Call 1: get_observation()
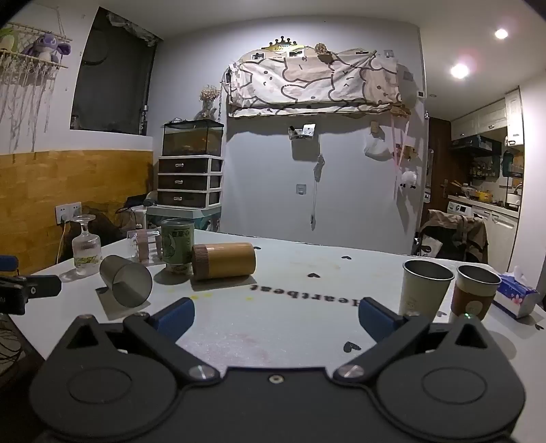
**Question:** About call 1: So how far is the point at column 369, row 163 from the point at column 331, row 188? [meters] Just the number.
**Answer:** 0.24

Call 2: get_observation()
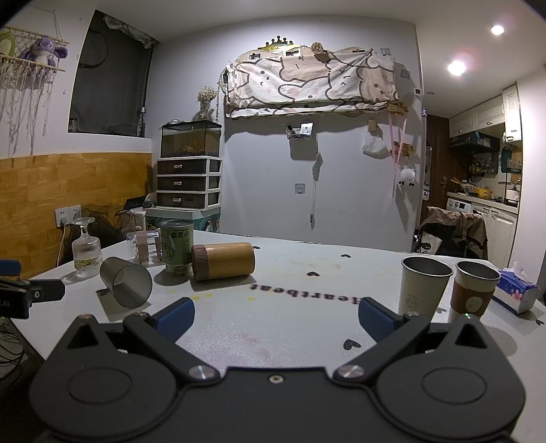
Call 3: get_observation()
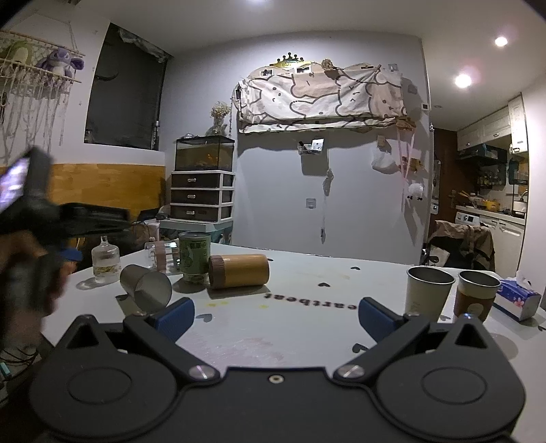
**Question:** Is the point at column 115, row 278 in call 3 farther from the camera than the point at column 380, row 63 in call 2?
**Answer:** No.

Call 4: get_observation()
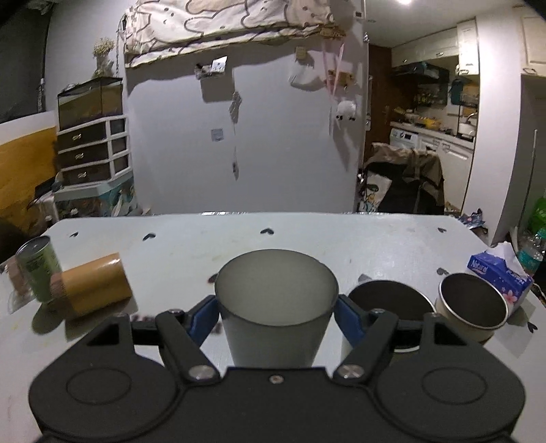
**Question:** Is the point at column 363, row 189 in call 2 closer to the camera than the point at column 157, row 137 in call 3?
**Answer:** Yes.

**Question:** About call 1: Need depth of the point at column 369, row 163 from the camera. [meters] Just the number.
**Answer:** 1.23

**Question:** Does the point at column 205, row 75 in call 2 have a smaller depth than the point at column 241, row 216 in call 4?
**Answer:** No.

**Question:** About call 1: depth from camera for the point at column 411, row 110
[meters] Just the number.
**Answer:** 1.08

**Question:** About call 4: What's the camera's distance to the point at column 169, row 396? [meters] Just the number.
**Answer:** 0.05

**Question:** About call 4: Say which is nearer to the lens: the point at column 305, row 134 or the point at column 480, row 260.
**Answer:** point at column 480, row 260

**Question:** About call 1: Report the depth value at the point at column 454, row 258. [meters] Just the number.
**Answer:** 1.16

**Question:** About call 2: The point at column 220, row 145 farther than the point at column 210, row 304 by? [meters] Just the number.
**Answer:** 0.99

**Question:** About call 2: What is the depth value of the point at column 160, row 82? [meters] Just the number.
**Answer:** 1.38

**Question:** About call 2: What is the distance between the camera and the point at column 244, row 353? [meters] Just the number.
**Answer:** 0.29

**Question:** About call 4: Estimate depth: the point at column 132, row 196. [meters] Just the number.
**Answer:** 1.13

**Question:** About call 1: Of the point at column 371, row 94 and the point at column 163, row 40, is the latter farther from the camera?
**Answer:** Yes.

